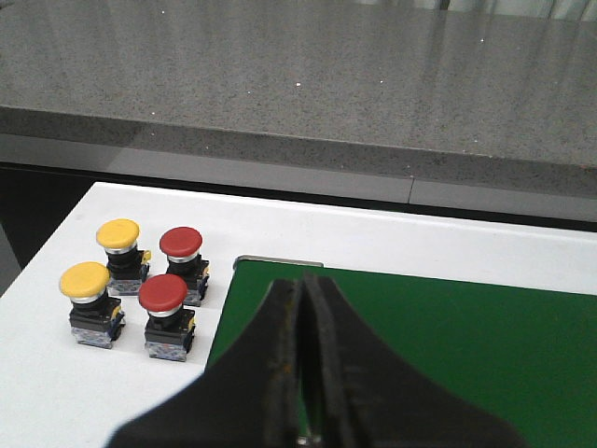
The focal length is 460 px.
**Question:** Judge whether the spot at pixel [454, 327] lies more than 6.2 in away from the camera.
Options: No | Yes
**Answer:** Yes

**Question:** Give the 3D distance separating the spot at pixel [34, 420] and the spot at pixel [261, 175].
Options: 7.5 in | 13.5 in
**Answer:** 13.5 in

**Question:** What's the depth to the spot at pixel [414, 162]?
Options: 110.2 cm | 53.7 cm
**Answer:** 53.7 cm

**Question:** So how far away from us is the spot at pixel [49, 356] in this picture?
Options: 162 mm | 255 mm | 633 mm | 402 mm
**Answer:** 402 mm

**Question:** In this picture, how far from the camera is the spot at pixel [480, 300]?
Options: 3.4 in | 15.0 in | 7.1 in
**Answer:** 15.0 in

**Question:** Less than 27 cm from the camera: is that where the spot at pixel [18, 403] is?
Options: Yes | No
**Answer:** No

